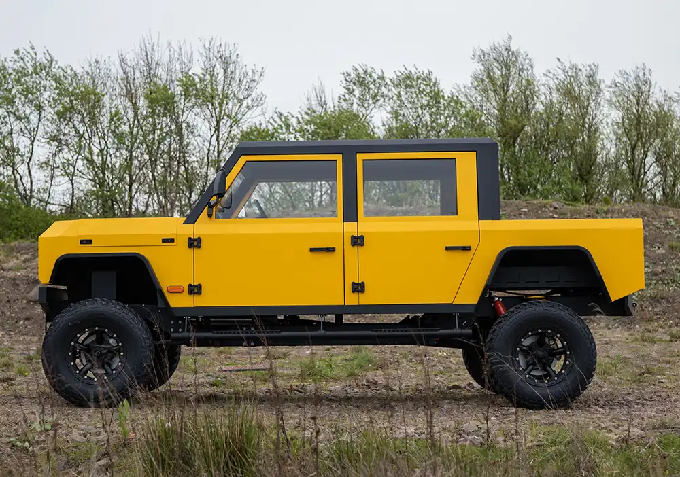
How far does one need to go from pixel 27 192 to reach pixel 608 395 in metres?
22.4

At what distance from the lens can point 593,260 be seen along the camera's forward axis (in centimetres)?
645

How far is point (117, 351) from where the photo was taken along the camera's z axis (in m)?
6.61

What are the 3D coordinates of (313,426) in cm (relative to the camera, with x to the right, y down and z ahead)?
(-18, 128, 548)

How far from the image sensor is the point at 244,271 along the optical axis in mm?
6547

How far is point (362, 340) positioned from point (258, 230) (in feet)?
4.04

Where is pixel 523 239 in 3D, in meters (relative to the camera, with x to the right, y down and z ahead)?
(1.48, 0.01, 6.49)

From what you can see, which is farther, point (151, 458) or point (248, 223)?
point (248, 223)

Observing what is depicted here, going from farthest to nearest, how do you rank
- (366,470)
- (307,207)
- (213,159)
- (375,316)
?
(213,159) → (375,316) → (307,207) → (366,470)

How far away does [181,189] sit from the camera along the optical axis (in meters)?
25.4

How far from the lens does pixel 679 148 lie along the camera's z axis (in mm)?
28531

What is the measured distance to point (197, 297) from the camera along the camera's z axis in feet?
21.6

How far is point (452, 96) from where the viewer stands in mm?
28422

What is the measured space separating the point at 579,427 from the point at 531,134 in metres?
24.7

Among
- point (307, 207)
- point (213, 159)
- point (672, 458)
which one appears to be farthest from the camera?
point (213, 159)

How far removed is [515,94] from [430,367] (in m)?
20.8

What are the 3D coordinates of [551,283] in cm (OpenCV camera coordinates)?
(178, 38, 677)

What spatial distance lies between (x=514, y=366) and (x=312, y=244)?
74.4 inches

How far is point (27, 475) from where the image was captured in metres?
3.75

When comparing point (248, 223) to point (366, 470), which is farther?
point (248, 223)

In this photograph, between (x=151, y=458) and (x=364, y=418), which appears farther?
(x=364, y=418)

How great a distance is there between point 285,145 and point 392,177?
0.94 m

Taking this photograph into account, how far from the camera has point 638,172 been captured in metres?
29.0
